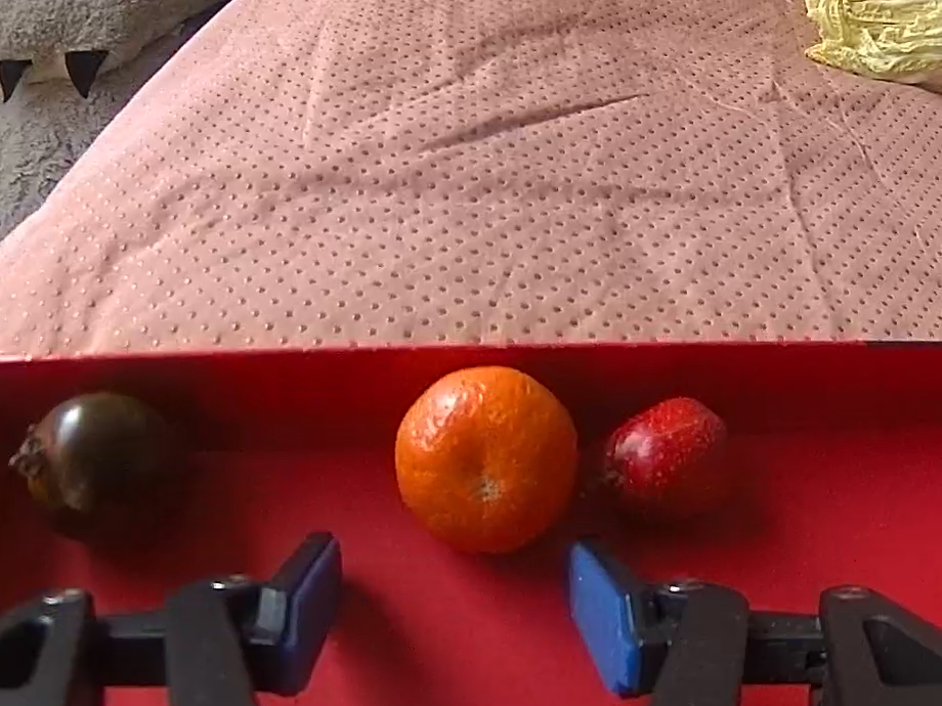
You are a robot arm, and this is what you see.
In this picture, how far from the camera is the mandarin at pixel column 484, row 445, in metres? The camera is 0.159 metres from the mandarin at pixel column 484, row 445.
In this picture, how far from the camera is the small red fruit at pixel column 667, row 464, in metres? The camera is 0.170 metres from the small red fruit at pixel column 667, row 464.
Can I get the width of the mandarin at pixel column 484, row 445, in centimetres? I'd put it at 4.0 centimetres.
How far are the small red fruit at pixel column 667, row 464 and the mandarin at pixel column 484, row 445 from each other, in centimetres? 4.5 centimetres or so.
